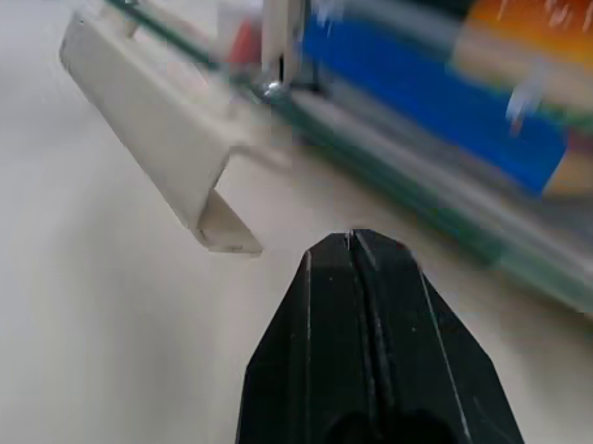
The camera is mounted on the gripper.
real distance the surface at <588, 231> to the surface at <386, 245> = 13.5 cm
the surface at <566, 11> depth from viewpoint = 18.7 cm
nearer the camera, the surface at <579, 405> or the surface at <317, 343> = the surface at <317, 343>
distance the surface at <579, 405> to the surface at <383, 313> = 12.4 cm
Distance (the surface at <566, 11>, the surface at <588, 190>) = 7.0 cm
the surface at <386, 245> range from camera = 8.2 cm
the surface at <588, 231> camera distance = 18.1 cm
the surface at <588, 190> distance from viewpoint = 17.6 cm
